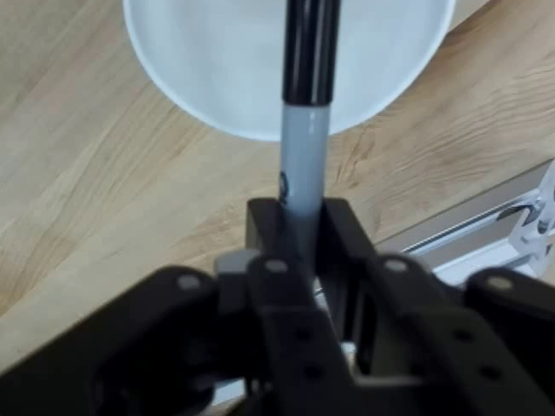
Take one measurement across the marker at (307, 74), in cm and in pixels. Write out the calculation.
Real span: about 1.2 cm
Edge pixels: (284, 73), (334, 77)
Span in the image = sqrt((334 - 284)^2 + (77 - 73)^2) = 50 px
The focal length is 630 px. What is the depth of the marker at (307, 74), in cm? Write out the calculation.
Depth = focal length * real span / span in the image = 630 * 1.2 / 50 = 15.1 cm
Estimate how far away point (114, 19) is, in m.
0.29
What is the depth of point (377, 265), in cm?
12.8
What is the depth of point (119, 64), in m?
0.31
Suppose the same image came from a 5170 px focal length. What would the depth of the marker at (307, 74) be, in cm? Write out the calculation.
Depth = focal length * real span / span in the image = 5170 * 1.2 / 50 = 124.1 cm
